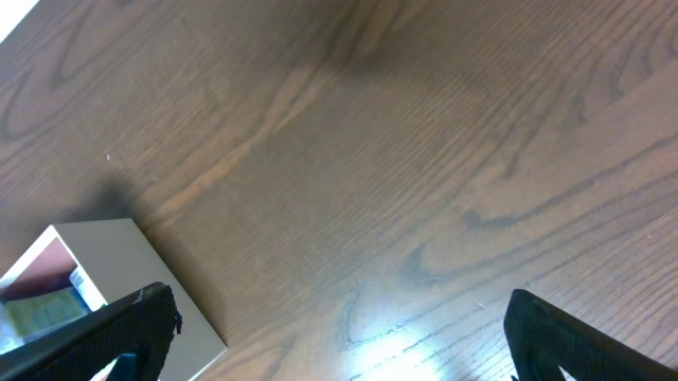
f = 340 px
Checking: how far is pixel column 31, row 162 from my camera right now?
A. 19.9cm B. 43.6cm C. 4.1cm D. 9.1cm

B

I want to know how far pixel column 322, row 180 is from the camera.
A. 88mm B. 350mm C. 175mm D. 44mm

B

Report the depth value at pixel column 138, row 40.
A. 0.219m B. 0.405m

B

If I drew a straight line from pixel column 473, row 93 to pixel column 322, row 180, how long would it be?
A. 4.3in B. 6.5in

B

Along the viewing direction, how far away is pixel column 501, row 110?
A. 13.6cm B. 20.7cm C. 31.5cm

C

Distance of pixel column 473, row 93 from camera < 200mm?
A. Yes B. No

B

